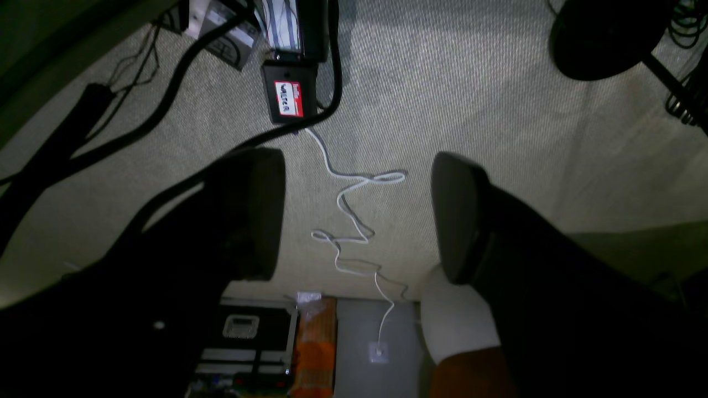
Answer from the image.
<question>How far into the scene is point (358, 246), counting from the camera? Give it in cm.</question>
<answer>I'd estimate 111.1 cm.</answer>
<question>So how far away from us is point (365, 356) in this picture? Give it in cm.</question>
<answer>The camera is 136.7 cm from point (365, 356).</answer>
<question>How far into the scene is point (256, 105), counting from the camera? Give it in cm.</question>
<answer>The depth is 69.9 cm.</answer>
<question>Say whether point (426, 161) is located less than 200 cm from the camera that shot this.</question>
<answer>Yes.</answer>
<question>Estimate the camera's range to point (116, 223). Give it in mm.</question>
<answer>Its depth is about 1029 mm.</answer>
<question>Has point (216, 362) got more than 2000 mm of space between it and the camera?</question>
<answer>No.</answer>
